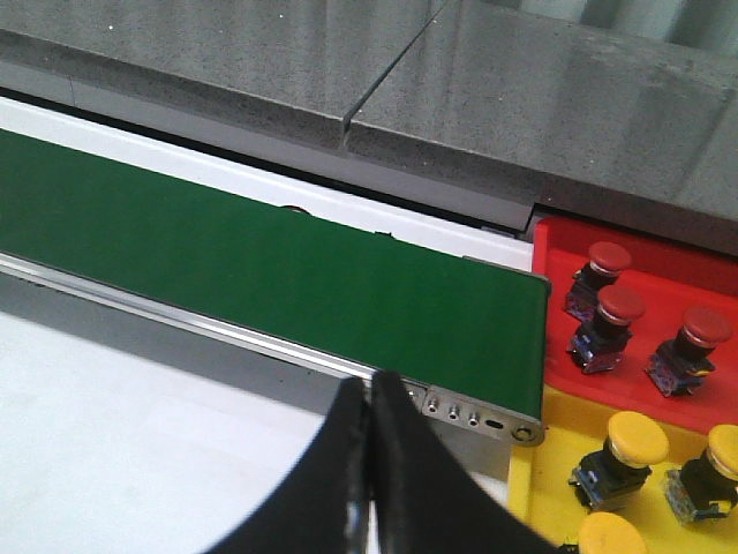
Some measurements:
With col = 1 - int(2 * x / width), which index would the yellow tray near (542,499) get, column 0 or column 1? -> column 0
Mirror this picture across its horizontal midline: is the yellow tray near (542,499) now right or left of centre? -> right
